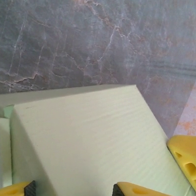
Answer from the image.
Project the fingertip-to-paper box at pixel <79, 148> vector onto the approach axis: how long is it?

approx. 2.0cm

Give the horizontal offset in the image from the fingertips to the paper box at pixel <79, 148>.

0.3cm to the right

